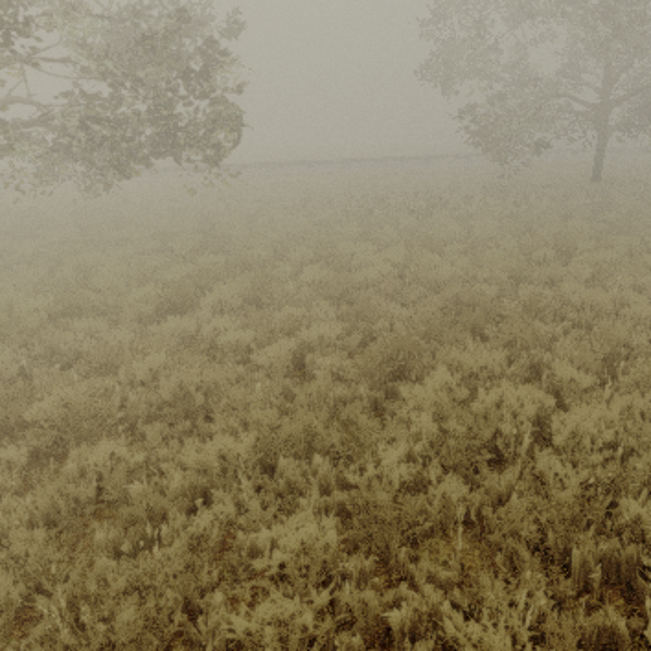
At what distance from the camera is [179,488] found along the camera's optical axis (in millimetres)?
5605

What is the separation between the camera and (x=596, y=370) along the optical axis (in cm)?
690

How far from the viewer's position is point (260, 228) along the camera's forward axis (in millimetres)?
16599

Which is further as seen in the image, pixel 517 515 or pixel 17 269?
pixel 17 269

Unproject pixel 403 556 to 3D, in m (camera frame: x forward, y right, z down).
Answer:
(4.70, 0.64, 1.80)

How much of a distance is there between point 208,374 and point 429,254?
6544 mm

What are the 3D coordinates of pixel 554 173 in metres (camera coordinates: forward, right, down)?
(27.93, 11.55, -7.66)

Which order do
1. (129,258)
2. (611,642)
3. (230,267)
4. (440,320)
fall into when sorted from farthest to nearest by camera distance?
(129,258) > (230,267) > (440,320) > (611,642)

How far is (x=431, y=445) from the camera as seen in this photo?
610 cm

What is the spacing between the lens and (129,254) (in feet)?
48.1

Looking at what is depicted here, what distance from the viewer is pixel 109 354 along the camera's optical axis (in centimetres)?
892

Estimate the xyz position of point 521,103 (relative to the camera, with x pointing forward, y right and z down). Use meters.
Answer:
(22.56, 7.98, -9.04)

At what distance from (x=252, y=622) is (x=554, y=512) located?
2.29 meters

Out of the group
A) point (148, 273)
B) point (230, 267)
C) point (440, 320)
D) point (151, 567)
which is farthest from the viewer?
point (230, 267)

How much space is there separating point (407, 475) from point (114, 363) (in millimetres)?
4884

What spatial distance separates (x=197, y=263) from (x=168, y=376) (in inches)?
233

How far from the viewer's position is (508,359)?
7.87 metres

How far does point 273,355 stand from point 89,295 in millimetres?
4468

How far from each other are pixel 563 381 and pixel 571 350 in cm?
105

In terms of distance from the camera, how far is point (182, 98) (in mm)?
13714

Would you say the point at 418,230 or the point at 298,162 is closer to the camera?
the point at 418,230

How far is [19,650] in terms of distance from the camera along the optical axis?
14.5 feet

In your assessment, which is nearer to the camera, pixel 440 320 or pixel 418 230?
pixel 440 320
